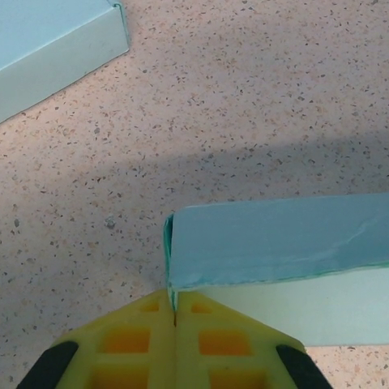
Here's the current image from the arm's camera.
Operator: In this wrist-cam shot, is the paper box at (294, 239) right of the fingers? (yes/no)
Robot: Yes
